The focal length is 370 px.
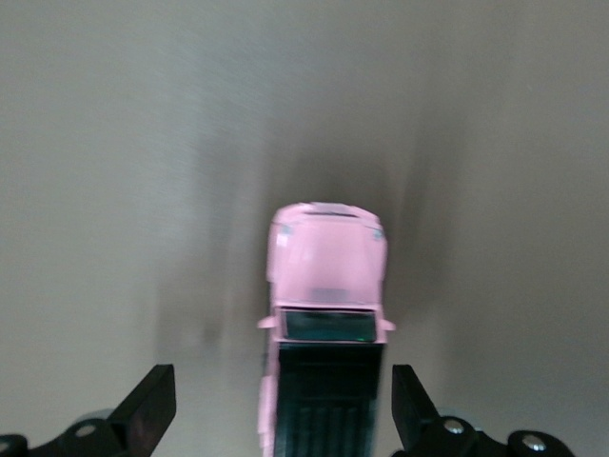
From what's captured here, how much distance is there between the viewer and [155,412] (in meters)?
0.132

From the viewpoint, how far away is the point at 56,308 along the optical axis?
17.6cm

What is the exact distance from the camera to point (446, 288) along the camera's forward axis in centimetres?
19.3

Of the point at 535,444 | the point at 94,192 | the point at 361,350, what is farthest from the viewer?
the point at 94,192

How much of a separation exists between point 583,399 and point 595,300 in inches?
2.34

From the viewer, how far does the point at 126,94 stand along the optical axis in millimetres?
161

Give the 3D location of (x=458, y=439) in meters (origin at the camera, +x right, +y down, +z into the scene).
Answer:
(0.040, 0.056, 0.098)

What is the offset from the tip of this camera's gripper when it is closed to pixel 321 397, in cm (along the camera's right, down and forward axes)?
(1.6, 0.4, -1.6)

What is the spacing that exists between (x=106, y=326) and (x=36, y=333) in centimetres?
3.2

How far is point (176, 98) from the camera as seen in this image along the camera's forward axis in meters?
0.163

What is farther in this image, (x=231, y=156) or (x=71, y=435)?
(x=231, y=156)

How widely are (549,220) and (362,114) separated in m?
0.110

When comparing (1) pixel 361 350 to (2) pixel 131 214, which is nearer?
(1) pixel 361 350

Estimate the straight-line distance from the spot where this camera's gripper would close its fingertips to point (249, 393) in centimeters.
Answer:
4.4

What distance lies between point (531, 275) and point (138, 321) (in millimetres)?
204

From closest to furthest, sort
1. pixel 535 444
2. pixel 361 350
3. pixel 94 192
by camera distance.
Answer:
pixel 535 444 → pixel 361 350 → pixel 94 192

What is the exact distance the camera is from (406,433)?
126 mm

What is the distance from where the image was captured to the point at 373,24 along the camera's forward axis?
0.165 m

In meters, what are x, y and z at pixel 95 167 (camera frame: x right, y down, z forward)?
(-0.096, -0.030, 0.166)

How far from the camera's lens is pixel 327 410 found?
150 mm

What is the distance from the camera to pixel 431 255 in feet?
0.617

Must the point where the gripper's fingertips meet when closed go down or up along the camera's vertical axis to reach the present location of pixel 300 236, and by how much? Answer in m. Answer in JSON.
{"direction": "up", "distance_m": 0.061}

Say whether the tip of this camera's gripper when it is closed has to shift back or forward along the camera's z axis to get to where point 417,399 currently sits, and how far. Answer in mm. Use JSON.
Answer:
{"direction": "back", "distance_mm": 43}

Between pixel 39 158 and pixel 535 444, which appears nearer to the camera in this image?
pixel 535 444

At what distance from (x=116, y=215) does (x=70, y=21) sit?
0.084 meters

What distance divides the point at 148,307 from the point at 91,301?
0.027 metres

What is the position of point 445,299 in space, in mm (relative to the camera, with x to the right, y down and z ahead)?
(73, 35, 194)
